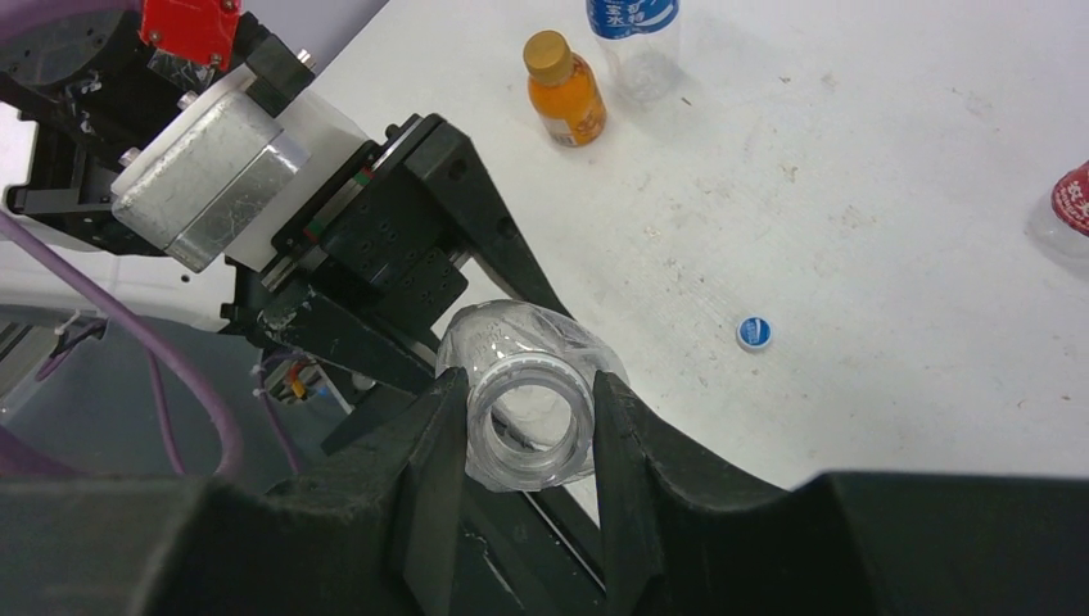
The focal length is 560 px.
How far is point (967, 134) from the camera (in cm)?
47.4
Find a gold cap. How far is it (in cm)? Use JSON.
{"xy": [546, 54], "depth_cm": 47.4}
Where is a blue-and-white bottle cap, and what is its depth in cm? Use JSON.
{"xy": [754, 330], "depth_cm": 47.8}
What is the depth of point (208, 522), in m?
0.036
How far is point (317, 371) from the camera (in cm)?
60.5
